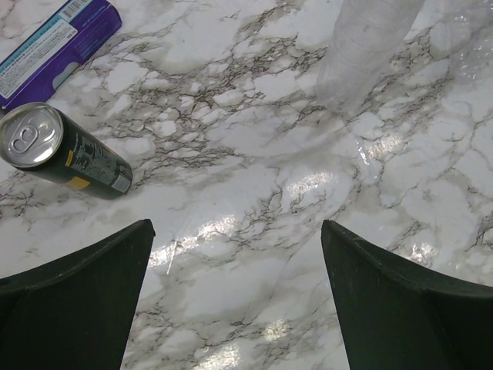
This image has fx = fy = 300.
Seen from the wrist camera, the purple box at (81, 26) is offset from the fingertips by 20.7 cm left.
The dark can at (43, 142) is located 18.4 cm from the end effector's fingertips.
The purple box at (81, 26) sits 38.0 cm from the camera.
